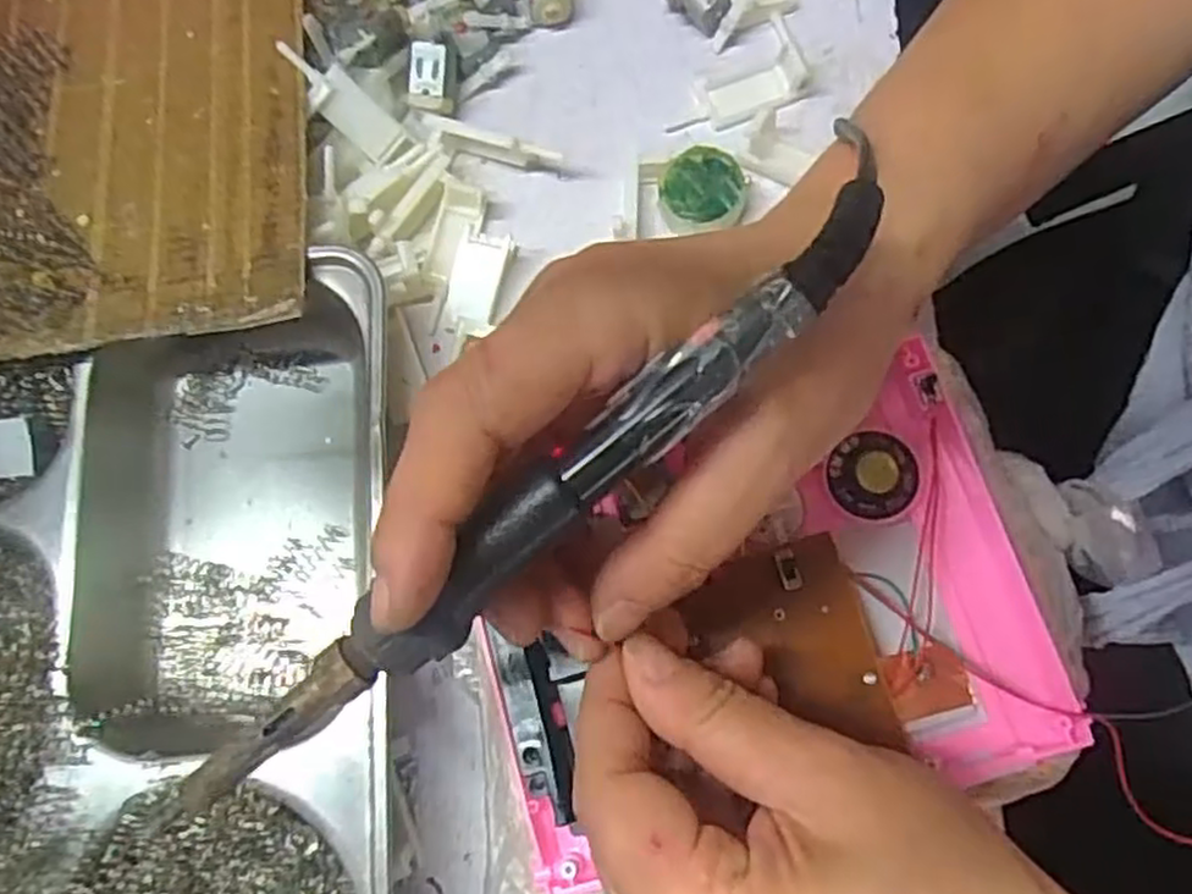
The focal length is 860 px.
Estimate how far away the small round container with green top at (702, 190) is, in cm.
33.4
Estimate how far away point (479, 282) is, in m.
0.326
